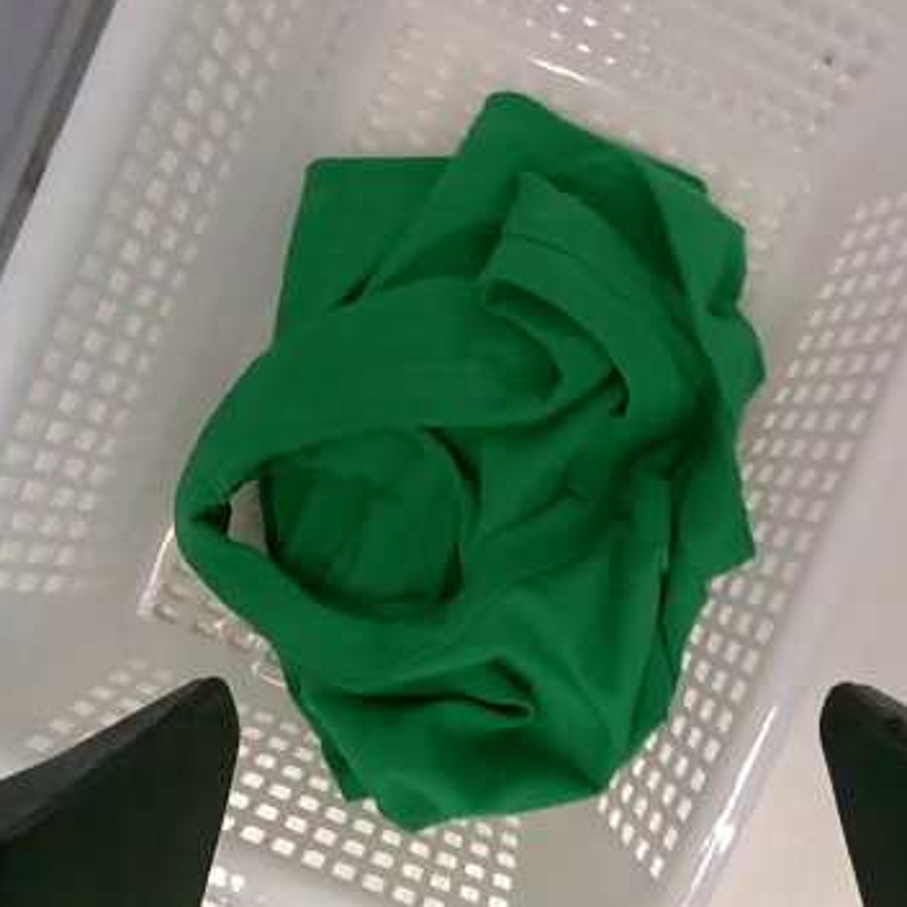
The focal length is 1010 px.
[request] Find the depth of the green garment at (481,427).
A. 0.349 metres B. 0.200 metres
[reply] A
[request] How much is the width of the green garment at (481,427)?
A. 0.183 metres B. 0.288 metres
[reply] A
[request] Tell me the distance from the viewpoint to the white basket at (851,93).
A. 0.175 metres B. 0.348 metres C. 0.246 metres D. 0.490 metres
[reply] B
